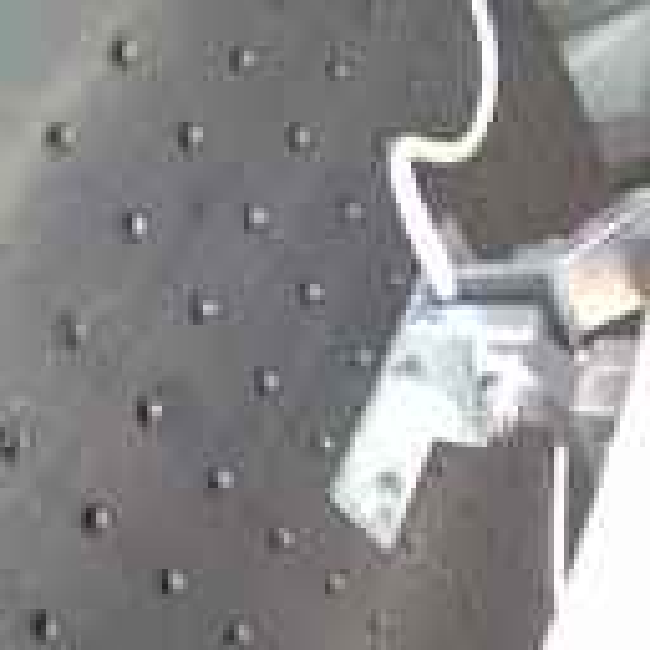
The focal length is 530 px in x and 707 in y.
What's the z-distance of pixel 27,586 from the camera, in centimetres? Somewhere near 11.1 cm.
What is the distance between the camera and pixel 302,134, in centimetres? It's about 15.9 cm away.
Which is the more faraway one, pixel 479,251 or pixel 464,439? Probably pixel 479,251.
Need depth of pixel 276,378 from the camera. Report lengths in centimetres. 15.3 cm or so.
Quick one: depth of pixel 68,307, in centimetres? 11.8 cm, roughly.
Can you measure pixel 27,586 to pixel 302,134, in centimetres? 12.2 cm or so.
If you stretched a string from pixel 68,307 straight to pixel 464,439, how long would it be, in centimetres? approx 12.6 cm
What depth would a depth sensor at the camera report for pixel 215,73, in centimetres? The camera is 14.2 cm from pixel 215,73.
